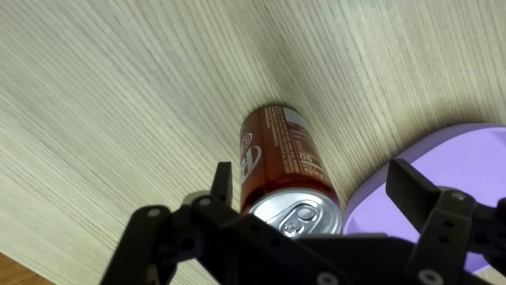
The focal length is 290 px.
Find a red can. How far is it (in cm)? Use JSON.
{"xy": [272, 154], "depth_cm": 17.0}
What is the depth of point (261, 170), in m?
0.163
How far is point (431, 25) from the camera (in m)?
0.206
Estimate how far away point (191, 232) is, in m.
0.105
